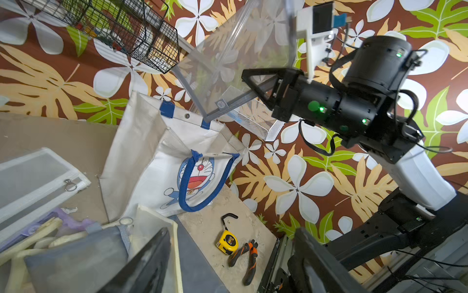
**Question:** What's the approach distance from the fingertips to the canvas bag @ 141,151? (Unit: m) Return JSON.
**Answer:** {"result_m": 0.243}

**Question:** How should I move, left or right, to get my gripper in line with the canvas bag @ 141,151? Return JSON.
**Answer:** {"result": "left"}

